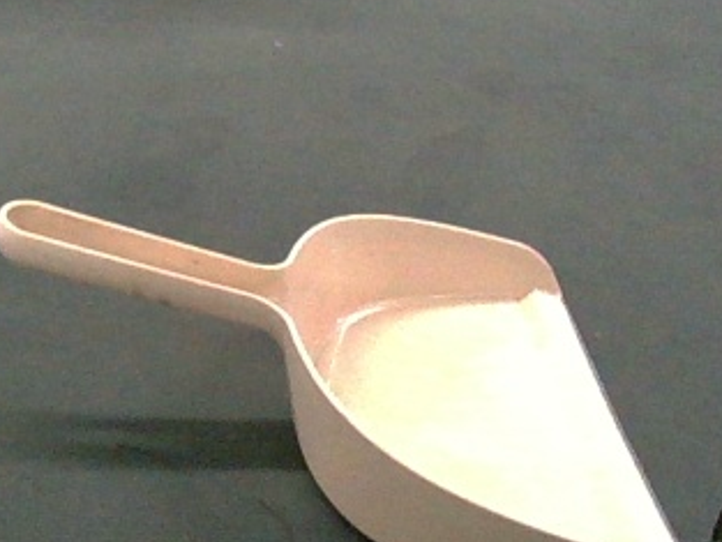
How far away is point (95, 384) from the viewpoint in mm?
450

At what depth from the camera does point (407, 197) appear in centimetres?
68.4

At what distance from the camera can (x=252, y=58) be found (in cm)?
96.2

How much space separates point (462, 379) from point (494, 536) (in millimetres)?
132

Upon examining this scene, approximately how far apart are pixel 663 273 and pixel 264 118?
0.369 metres

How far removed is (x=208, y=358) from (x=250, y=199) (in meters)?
0.210

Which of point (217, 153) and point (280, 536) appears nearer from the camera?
point (280, 536)

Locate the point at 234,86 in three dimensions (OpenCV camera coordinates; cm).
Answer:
(-12.2, -17.7, 88.3)

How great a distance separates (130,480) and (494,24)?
86.3cm

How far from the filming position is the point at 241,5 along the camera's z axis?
1.159 m

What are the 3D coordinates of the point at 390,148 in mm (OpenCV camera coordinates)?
(23, -100, 766)

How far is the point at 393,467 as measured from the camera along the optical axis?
1.133ft

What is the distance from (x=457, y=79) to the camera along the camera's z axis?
3.052ft

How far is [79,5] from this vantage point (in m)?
1.127

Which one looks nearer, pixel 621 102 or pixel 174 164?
pixel 174 164

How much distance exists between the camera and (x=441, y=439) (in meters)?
0.428

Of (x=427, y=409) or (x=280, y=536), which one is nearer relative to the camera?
(x=280, y=536)

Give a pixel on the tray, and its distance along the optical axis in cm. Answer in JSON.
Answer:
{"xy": [460, 397], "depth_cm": 46.0}
